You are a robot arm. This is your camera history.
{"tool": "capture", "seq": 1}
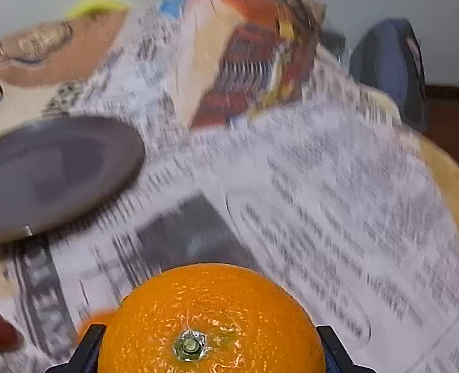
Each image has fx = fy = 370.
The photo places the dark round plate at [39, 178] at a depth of 0.295m.
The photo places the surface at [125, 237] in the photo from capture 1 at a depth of 0.234m.
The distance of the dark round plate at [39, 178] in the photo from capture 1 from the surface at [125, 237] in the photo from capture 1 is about 0.122m.
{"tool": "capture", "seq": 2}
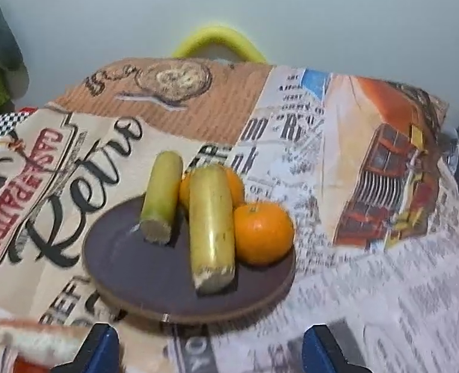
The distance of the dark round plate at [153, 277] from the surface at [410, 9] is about 1.282m.
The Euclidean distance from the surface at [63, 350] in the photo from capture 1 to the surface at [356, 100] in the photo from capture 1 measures 0.350m.
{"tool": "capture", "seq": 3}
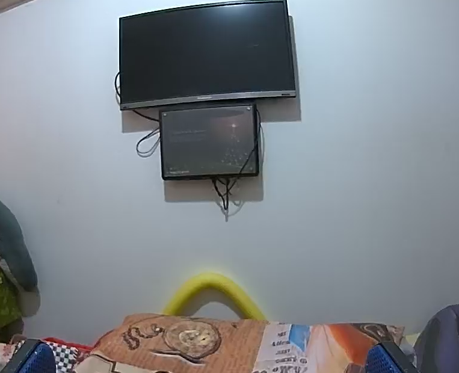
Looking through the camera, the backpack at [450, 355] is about 1.205m away.
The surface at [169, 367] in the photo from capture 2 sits 0.246m from the camera.
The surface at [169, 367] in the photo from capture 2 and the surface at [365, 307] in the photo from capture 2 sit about 0.168m from each other.
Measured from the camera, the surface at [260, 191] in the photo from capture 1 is 0.256m away.
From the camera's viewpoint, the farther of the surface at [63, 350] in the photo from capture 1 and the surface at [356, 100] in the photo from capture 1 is the surface at [356, 100] in the photo from capture 1.
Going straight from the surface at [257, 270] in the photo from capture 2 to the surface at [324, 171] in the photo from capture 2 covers 0.164m.
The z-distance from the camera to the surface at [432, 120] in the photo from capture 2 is 0.588m.
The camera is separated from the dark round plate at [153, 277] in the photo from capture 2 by 0.314m.
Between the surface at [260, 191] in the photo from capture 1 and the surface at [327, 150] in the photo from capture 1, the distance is 0.072m.
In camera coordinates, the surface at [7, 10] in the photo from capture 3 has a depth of 1.631m.
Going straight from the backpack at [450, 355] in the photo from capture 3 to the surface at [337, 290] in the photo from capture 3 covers 0.578m.
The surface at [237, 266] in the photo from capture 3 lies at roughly 1.540m from the camera.
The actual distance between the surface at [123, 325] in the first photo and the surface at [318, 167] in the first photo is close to 0.212m.
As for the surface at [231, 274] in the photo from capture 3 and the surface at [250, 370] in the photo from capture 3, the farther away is the surface at [231, 274] in the photo from capture 3.
